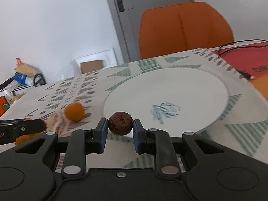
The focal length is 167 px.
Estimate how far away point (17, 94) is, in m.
1.83
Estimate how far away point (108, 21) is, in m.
1.62
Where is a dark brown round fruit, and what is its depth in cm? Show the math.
Position in the image: (120, 123)
Endpoints: (120, 111), (120, 135)
Span in pixels = 135 - 111 = 24 px
True span ~ 2.0 cm
Depth = focal length * true span / span in pixels = 167 * 2.0 / 24 = 13.9 cm
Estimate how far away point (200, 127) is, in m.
0.18
